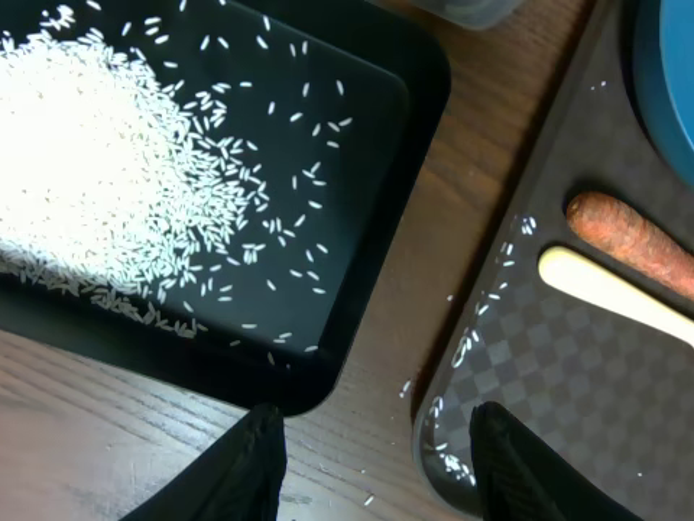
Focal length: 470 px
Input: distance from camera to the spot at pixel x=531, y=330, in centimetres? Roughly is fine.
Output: 26 centimetres
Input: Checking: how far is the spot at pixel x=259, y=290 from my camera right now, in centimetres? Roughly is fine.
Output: 25 centimetres
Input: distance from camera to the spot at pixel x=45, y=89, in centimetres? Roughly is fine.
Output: 23 centimetres
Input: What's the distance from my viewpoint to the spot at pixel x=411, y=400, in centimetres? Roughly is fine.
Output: 26 centimetres
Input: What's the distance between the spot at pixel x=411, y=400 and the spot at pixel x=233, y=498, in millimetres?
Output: 205 millimetres
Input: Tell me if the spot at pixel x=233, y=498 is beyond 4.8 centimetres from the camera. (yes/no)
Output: yes
